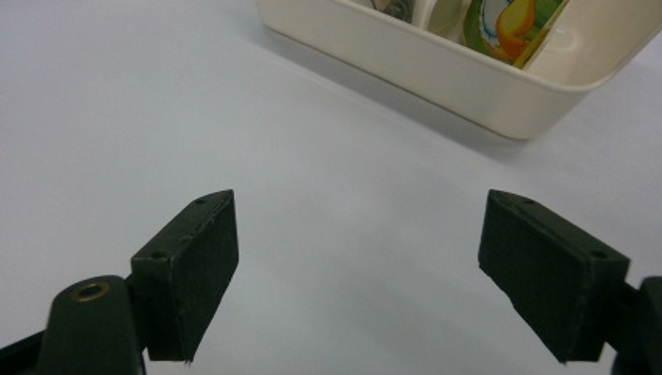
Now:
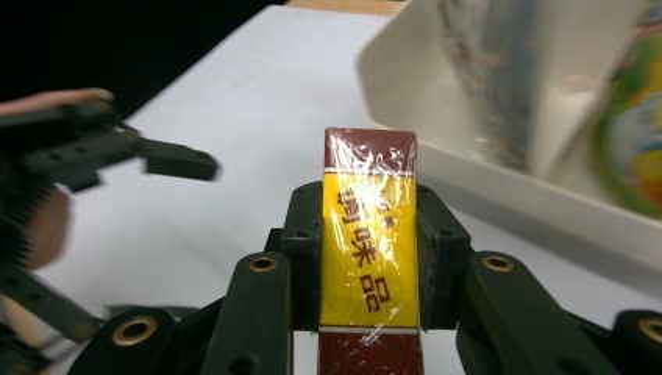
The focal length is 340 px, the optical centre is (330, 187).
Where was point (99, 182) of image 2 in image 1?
moved
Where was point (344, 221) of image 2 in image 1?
out of view
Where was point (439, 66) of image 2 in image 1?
out of view
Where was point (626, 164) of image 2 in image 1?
[492, 26]
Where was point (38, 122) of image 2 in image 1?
moved
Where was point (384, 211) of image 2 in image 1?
out of view
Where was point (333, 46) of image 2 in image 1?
out of view
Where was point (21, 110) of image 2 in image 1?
moved
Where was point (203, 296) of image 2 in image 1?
out of view
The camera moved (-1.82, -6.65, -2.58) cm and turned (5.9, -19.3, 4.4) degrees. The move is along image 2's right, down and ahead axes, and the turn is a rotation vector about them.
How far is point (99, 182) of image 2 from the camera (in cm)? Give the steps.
Same point in image 1: it moved, so can't triangulate
Depth by eye ≈ 17.2 cm
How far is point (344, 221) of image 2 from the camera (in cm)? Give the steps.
Same point in image 1: out of view, so can't triangulate
Depth by eye ≈ 8.8 cm
